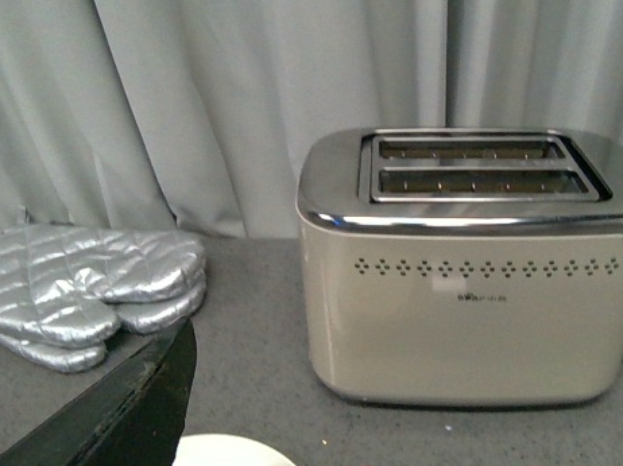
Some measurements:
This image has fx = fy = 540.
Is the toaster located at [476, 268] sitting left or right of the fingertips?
right
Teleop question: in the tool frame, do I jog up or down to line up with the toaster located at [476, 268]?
down
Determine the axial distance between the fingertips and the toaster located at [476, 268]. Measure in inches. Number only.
7.9
